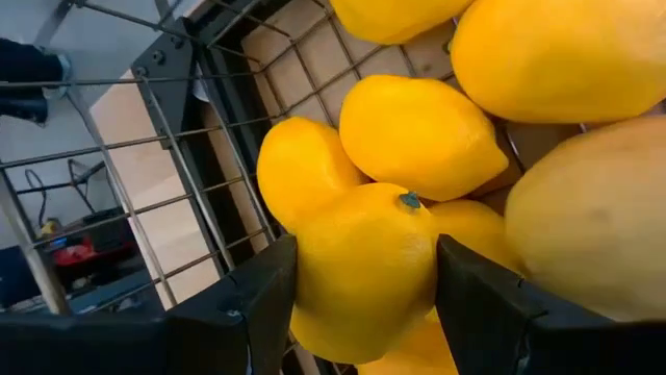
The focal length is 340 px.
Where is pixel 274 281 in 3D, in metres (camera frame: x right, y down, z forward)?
(-0.013, 0.020, 0.072)

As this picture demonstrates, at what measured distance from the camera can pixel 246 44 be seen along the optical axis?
0.20 m

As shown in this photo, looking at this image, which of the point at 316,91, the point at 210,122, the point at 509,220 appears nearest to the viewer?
the point at 509,220

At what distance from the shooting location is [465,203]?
0.457 ft

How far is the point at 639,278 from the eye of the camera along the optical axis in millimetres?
86

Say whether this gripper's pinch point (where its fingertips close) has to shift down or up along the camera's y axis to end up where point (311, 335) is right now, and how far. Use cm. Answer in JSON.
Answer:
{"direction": "down", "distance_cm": 2.4}

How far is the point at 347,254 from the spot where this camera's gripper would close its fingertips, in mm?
21

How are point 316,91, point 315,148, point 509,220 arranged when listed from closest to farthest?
point 509,220 < point 315,148 < point 316,91

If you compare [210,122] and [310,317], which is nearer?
[310,317]

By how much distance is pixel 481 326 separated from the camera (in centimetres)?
7.3

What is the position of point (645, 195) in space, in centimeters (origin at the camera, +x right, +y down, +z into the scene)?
(8.1, 0.1, 8.7)

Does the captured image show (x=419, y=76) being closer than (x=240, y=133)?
Yes

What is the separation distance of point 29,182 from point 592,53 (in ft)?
8.12

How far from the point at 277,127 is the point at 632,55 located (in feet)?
0.42

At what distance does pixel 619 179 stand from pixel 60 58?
2.32 meters

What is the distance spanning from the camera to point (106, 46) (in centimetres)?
152.1

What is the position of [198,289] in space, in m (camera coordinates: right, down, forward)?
(-0.111, 0.079, 0.271)

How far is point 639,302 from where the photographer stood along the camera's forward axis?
0.09 m

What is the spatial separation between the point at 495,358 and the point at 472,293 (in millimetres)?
14

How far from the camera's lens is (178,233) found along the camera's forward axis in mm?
272

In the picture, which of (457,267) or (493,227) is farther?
(493,227)

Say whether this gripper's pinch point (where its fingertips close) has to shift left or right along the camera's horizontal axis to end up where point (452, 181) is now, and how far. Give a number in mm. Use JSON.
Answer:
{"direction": "right", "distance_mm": 32}

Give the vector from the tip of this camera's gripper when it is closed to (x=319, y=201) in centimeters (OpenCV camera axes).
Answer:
(-1.7, -1.5, 2.9)

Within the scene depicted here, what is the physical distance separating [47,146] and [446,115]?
101.86 inches

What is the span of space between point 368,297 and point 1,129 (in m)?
3.10

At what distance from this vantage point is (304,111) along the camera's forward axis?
19.3 cm

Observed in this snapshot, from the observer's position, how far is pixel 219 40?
0.19 metres
